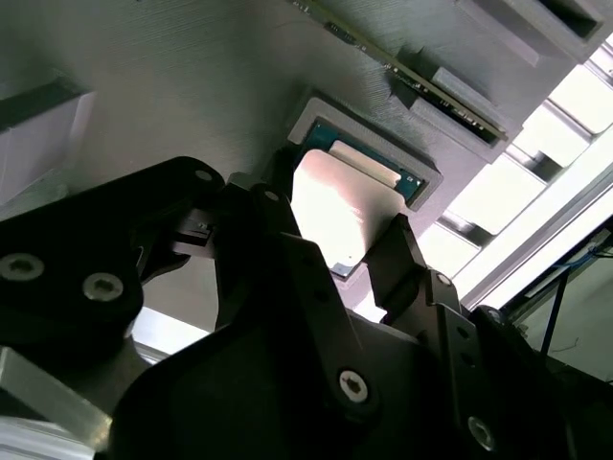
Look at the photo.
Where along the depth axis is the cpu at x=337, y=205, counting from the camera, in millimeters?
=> 143
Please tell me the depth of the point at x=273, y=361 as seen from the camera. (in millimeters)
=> 70
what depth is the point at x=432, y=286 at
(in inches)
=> 4.5
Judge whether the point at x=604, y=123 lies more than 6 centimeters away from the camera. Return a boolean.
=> true
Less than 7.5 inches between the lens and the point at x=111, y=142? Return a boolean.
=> true
